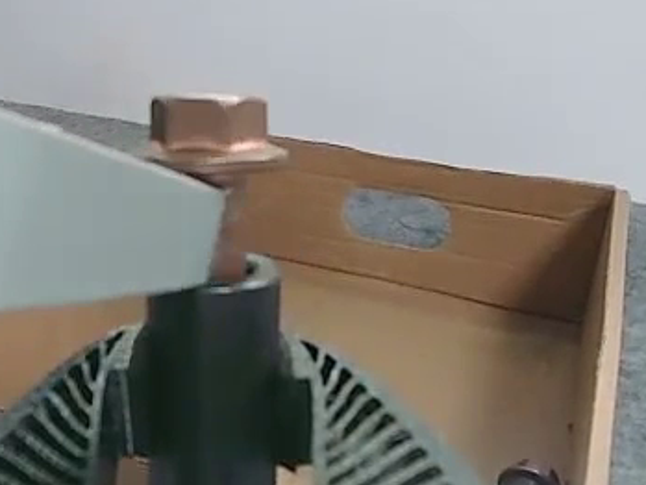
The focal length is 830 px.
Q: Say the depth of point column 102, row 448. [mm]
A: Roughly 101 mm.
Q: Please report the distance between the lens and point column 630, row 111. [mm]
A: Roughly 442 mm.
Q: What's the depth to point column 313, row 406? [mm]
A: Roughly 109 mm.
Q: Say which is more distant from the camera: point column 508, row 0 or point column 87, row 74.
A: Point column 87, row 74.
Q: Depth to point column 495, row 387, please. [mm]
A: Roughly 345 mm.
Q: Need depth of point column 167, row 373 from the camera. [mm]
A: Roughly 115 mm.
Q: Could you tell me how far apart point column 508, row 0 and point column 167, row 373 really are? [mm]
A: Roughly 370 mm.
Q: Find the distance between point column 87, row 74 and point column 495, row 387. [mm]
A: Roughly 356 mm.
